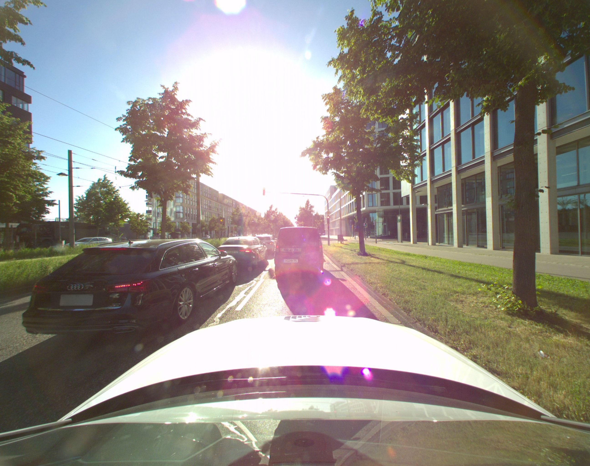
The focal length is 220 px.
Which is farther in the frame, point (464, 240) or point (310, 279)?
point (464, 240)

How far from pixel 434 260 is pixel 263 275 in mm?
9199

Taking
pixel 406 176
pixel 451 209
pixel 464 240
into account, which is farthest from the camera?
pixel 451 209

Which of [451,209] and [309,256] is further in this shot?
[451,209]

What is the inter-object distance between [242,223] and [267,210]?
945cm

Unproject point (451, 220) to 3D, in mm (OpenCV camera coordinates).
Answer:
(16782, -1229, 24329)

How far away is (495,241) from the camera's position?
16618mm

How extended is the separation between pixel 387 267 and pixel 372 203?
43258mm

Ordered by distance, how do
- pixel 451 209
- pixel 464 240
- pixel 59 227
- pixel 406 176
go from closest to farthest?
pixel 406 176 → pixel 464 240 → pixel 451 209 → pixel 59 227

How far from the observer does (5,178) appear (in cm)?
1335

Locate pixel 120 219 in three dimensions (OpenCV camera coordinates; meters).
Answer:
(-18.64, -1.26, 23.07)

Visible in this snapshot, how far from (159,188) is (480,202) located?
26236mm

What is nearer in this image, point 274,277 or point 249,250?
point 274,277

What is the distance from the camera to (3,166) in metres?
14.2

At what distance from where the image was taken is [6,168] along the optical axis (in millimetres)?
13926

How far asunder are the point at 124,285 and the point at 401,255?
1434cm

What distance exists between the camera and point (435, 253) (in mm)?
15688

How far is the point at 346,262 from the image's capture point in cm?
1030

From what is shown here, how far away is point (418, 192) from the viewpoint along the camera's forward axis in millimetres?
30083

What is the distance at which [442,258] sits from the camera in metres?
12.7

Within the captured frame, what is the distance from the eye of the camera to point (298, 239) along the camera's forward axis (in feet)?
24.9

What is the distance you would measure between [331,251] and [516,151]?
12179 mm

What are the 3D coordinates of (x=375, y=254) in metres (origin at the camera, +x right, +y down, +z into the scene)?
(4.92, 1.47, 14.22)
